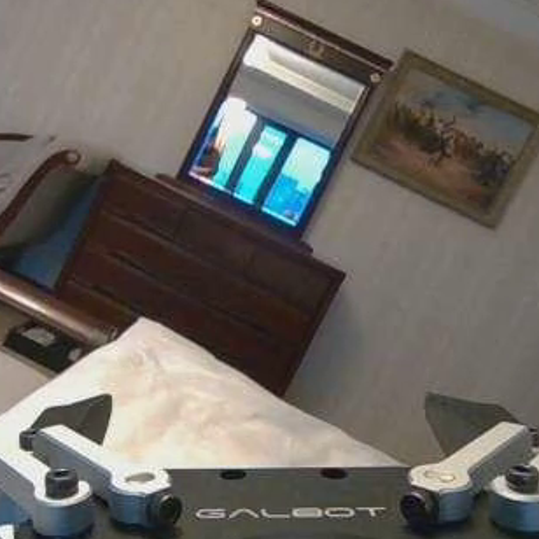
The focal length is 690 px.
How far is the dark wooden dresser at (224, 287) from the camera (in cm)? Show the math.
Physical size ~ 109.9 cm
Edges: (84, 226), (315, 327)
Size in the image = sqrt((315 - 84)**2 + (327 - 226)**2) = 252 px
Depth = focal length * physical size / size in the image = 690 * 109.9 / 252 = 300.9 cm
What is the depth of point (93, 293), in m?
3.046
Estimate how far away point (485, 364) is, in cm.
342.7
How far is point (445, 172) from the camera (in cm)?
337.4
